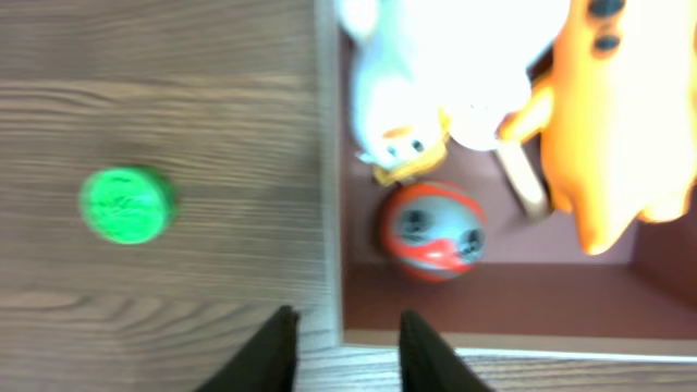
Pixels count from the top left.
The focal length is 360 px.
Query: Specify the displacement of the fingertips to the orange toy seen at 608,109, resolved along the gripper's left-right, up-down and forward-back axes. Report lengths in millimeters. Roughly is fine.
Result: Right: 119 mm, up: 38 mm and forward: 91 mm.
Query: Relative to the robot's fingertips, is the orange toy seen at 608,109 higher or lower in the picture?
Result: Higher.
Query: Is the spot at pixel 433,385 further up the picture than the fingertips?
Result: No.
